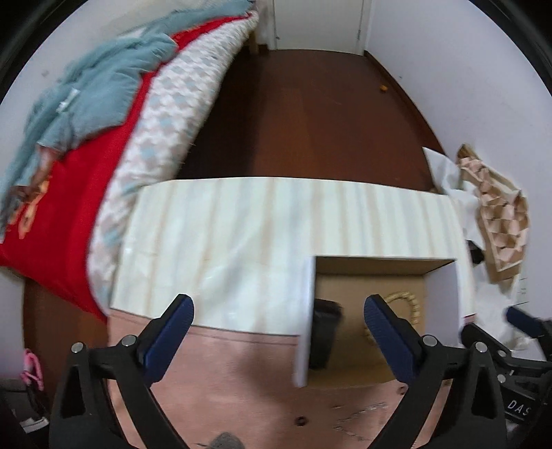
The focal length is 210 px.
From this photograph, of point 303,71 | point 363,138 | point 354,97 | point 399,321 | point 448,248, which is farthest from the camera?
point 303,71

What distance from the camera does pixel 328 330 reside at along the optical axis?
17.9cm

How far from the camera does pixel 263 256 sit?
0.854 feet

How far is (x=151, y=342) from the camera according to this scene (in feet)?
0.211

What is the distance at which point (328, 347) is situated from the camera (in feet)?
0.560

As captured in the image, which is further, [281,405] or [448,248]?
[448,248]

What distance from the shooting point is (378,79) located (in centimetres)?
121.1

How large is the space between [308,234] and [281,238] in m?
0.035

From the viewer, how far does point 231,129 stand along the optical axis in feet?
3.207

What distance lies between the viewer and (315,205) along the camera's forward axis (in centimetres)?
28.5

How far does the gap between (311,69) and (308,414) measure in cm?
183.1

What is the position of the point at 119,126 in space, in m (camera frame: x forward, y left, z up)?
(0.324, 0.350, 0.237)

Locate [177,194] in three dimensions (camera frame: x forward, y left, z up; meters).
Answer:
(0.302, 0.157, 0.063)

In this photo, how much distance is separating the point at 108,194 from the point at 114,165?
64 millimetres

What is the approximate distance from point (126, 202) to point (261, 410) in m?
0.363

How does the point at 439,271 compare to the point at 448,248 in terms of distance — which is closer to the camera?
the point at 439,271

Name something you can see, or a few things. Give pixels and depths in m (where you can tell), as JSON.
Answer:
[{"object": "pink cloth", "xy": [224, 380], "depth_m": 0.204}, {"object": "bracelet", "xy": [407, 307]}, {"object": "watch", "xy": [324, 331], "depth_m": 0.178}]

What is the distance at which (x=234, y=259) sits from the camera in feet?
0.850
